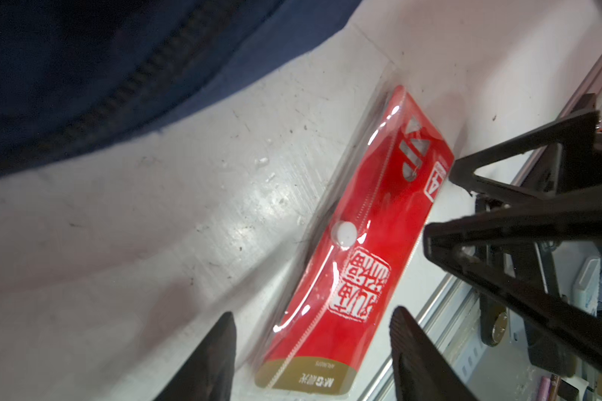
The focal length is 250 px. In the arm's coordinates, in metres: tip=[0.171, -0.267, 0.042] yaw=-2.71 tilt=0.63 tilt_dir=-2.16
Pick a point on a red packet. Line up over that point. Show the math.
Red packet: pixel (326, 327)
Where the gripper would land: (270, 289)
Error right in the image ≈ 0.028 m
Error up in the image ≈ -0.025 m
Image right, in the arm's axes = (cos(yaw), sin(yaw)) = (cos(-2.71), sin(-2.71)) = (-0.908, -0.418)
Image up, in the arm's axes = (-sin(yaw), cos(yaw)) = (0.418, -0.908)
Move = error right × image right + error up × image up = 0.028 × (-0.908, -0.418) + (-0.025) × (0.418, -0.908) = (-0.036, 0.011) m
Target = tip + move = (0.171, -0.267) + (-0.036, 0.011) = (0.135, -0.256) m
Distance to move = √((-0.036)² + 0.011²) = 0.038 m
Lined up before the move (within 0.02 m)? 0.038 ≥ 0.02, so no
